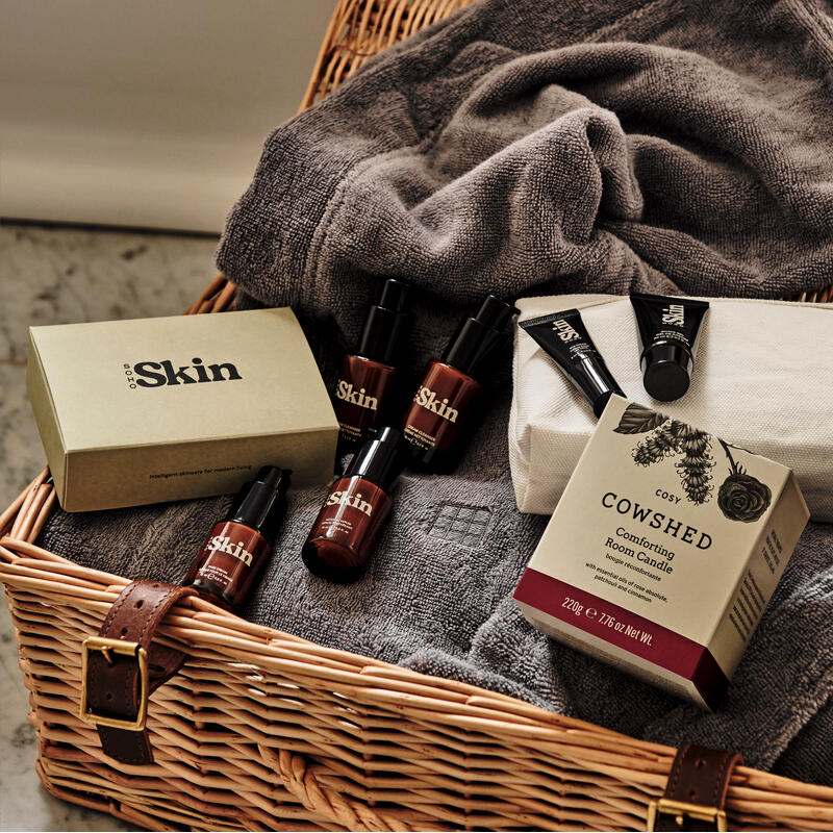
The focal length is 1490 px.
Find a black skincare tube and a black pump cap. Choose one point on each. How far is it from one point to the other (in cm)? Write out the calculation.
Black skincare tube: pixel (575, 355), depth ≈ 69.8 cm
Black pump cap: pixel (385, 324), depth ≈ 76.7 cm
Difference in the image plane ≈ 9.2 cm
Depth difference = 76.7 − 69.8 = 6.9 cm
Distance = √(difference in the image plane² + depth difference²) = √(9.2² + 6.9²) = 11.5 cm
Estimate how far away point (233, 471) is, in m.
0.735
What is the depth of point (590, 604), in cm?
61.9
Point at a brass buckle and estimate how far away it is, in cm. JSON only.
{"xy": [143, 679], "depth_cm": 64.0}
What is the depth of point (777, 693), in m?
0.627
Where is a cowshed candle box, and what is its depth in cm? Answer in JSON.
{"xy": [664, 552], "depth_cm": 61.3}
